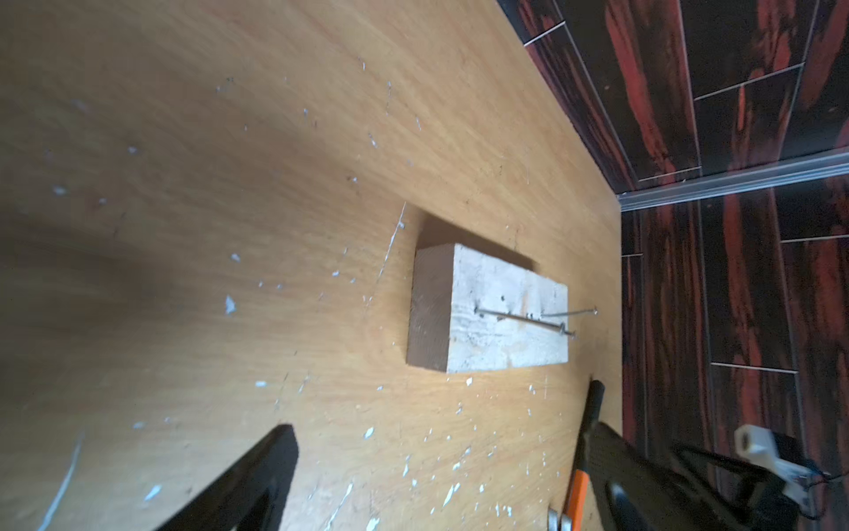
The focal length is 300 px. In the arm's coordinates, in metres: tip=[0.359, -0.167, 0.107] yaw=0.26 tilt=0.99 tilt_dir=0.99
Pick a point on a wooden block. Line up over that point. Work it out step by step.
Wooden block: pixel (461, 340)
Going straight down, the gripper lands at: (300, 386)
Error right in the picture: about 0.085 m
Error up in the picture: about 0.019 m
Picture right, in the arm's axes = (cos(yaw), sin(yaw)) = (cos(0.26), sin(0.26)) = (0.966, 0.257)
Picture up, in the arm's axes = (-sin(yaw), cos(yaw)) = (-0.257, 0.966)
Move = error right * picture right + error up * picture up = 0.085 * (0.966, 0.257) + 0.019 * (-0.257, 0.966) = (0.077, 0.040) m
New position = tip + move = (0.359, -0.167) + (0.077, 0.040) = (0.436, -0.127) m
Length of the move = sqrt(0.077^2 + 0.040^2) = 0.087 m
Lined up to begin with (within 0.02 m)? 0.087 >= 0.02, so no
